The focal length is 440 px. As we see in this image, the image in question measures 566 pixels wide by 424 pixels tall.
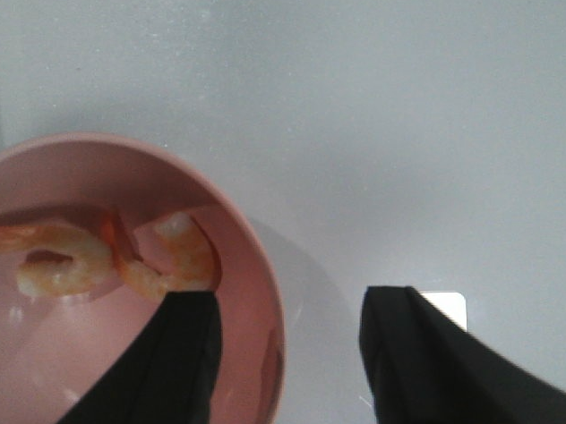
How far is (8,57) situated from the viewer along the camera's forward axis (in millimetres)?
200

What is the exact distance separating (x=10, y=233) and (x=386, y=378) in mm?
145

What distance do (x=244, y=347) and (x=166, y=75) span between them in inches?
4.78

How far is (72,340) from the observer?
0.653 ft

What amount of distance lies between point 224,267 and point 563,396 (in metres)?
0.138

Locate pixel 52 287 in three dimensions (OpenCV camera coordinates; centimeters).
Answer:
(-9.7, 3.2, 18.6)

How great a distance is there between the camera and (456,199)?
19.0 cm

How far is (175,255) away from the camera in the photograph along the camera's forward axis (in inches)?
7.29

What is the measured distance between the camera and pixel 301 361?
0.200 meters

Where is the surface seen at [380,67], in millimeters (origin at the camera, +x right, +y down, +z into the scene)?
(42, -63, 191)

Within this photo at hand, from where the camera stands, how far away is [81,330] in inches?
7.88

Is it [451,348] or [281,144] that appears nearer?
[451,348]

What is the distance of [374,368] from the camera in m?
0.093

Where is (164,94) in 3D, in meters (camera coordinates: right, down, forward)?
(-0.053, -0.052, 0.195)

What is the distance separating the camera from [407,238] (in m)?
0.193

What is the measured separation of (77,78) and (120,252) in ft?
0.266

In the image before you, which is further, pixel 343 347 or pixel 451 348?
pixel 343 347

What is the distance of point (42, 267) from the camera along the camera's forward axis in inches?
7.24

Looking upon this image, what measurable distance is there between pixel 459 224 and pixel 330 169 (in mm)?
60
